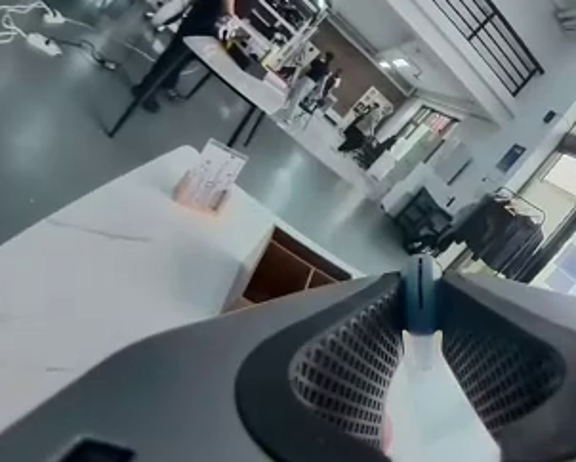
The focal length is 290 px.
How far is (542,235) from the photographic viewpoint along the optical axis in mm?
2221

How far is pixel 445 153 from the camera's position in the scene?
3.853 metres

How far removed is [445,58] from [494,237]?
8.385 ft

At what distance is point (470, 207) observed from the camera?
300.8cm

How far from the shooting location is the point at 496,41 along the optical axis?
2.820 metres

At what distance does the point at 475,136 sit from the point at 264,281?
4.634m

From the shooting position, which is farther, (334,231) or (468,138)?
(468,138)

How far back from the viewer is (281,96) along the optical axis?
1912 mm

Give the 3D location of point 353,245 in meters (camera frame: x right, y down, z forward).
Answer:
(0.625, 0.155, 2.893)

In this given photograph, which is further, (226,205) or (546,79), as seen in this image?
(546,79)

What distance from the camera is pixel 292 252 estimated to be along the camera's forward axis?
1.961 ft

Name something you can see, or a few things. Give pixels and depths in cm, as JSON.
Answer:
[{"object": "box", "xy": [288, 268], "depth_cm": 55.5}]

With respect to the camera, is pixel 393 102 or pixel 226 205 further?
pixel 393 102

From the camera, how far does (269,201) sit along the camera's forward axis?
8.264 feet

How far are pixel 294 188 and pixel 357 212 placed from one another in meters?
1.059

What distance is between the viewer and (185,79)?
9.429 ft

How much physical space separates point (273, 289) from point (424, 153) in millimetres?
4498

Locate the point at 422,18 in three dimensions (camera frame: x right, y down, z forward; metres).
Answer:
(1.575, -2.764, 2.799)
